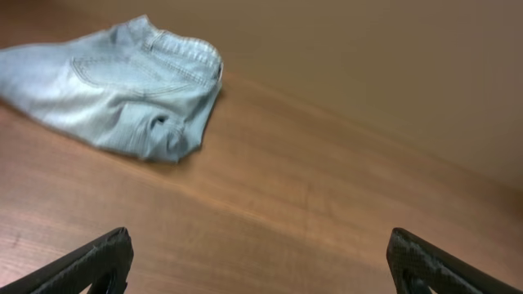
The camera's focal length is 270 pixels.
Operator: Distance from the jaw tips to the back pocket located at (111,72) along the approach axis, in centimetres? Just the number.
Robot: 30.6
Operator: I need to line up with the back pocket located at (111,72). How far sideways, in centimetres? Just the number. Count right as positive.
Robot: -21.0
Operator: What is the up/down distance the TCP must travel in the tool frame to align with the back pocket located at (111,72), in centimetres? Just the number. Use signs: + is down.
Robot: -0.5
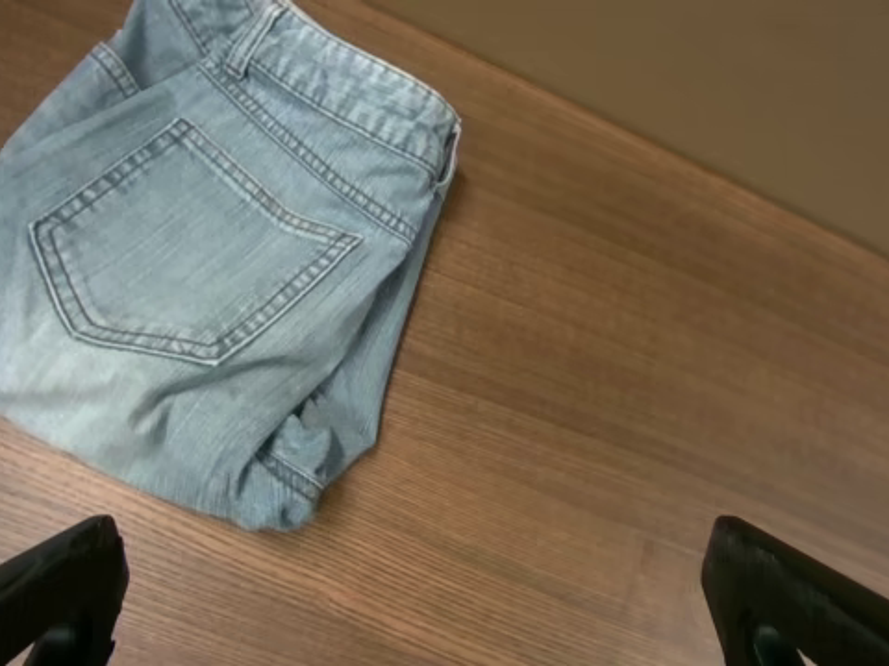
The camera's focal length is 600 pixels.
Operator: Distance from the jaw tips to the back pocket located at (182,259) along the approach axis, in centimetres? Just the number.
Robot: 21.9
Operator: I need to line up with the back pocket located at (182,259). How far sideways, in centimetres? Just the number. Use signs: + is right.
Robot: -12.0
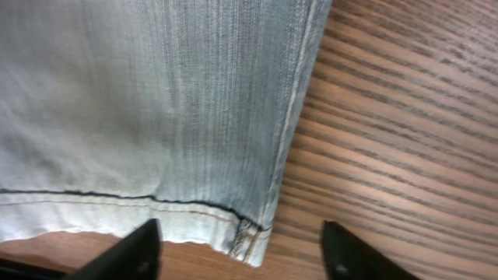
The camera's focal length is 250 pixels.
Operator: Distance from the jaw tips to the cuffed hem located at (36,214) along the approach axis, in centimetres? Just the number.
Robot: 4.8
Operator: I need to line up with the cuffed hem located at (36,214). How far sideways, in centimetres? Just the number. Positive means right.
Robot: -12.9
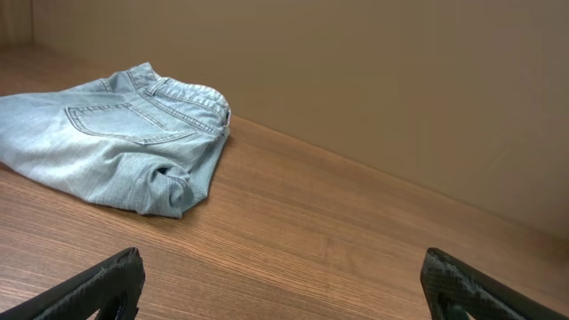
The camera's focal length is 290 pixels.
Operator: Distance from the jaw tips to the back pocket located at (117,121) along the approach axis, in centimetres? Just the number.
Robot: 29.2
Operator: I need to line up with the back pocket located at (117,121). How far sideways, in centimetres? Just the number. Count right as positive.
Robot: -22.1
